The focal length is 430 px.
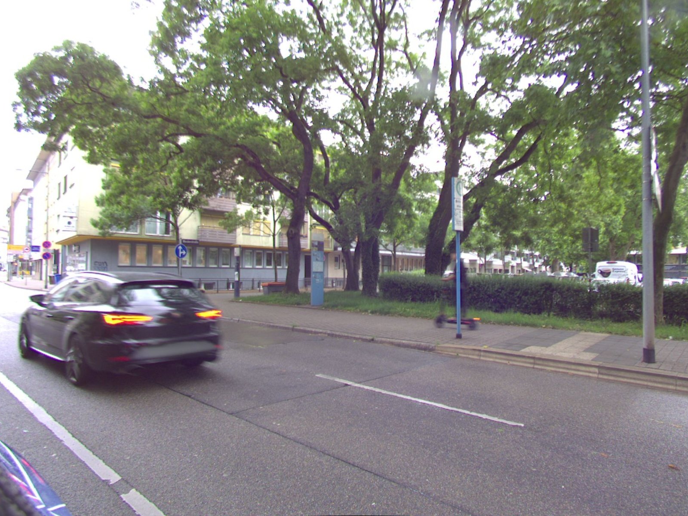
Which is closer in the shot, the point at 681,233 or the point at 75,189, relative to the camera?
the point at 75,189

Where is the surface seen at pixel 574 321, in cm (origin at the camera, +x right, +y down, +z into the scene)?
(624, 167, 1138)

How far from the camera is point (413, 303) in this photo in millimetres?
16476

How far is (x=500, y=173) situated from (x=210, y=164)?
614 inches

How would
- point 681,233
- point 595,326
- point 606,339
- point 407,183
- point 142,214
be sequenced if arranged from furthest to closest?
point 681,233 > point 142,214 > point 407,183 > point 595,326 > point 606,339

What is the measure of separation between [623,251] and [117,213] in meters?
55.3

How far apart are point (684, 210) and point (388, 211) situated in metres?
44.5

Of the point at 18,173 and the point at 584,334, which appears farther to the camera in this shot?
the point at 18,173

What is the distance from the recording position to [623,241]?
162 feet

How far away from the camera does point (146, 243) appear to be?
35.7 m

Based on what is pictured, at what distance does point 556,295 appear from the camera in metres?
13.5

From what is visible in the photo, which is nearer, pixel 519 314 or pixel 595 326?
pixel 595 326

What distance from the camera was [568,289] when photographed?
12.8 meters

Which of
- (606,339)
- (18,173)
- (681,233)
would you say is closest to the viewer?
(606,339)

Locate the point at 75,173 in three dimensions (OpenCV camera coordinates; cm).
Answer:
(-1979, -607, 3255)

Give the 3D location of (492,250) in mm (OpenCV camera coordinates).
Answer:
(7927, -401, 22542)

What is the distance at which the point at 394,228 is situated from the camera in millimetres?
24157

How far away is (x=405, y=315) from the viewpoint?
13277 mm

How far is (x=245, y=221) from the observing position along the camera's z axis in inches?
1425

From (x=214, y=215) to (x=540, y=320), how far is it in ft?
110

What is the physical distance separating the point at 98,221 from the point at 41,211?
1478 inches

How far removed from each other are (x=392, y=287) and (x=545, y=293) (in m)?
5.90

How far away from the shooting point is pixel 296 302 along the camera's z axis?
1749 centimetres
